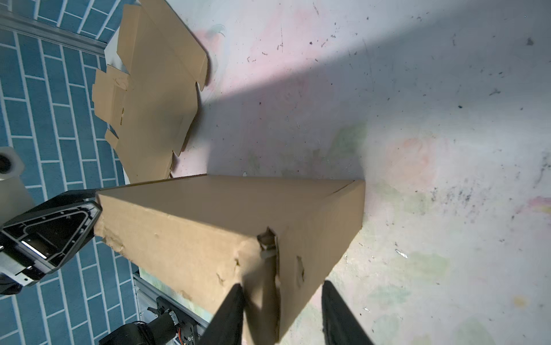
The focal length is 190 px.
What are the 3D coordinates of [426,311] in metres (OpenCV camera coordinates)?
(0.145, 0.120, 0.192)

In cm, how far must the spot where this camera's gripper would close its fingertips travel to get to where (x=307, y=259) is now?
2.5

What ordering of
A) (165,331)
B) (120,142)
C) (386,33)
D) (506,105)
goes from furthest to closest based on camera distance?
(120,142) > (165,331) > (386,33) > (506,105)

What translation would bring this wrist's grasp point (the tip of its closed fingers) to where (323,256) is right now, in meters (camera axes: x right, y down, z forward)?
(0.031, -0.002, 0.038)

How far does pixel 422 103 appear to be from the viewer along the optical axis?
0.175 meters

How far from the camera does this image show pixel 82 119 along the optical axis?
2.016 ft

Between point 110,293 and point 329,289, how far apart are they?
2.876 feet

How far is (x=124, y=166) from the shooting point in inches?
24.32

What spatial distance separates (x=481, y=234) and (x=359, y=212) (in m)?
0.096

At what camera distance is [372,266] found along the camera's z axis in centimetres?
21.6

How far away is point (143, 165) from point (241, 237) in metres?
0.579

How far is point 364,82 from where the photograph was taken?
200 millimetres

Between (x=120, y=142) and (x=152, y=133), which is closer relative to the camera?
(x=152, y=133)

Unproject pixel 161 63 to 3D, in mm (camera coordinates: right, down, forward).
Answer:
(-257, -237, 420)

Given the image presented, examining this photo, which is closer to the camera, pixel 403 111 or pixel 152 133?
pixel 403 111

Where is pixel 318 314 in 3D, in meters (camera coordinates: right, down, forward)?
(0.052, 0.170, 0.264)

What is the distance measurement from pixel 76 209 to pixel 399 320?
0.378m

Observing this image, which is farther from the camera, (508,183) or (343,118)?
(343,118)

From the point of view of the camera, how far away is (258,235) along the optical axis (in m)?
0.088

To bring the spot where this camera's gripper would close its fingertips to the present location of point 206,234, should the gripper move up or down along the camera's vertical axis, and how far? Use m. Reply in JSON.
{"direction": "up", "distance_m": 0.023}

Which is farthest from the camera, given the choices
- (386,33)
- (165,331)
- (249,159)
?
(165,331)

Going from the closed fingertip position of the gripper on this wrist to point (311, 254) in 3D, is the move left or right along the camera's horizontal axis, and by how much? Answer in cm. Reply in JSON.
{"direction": "right", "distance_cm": 1.9}

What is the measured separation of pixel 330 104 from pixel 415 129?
0.286 feet

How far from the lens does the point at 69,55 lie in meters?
0.599

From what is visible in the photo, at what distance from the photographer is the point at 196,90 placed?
354mm

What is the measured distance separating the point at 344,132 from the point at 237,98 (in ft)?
0.588

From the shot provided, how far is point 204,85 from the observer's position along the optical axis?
34.4cm
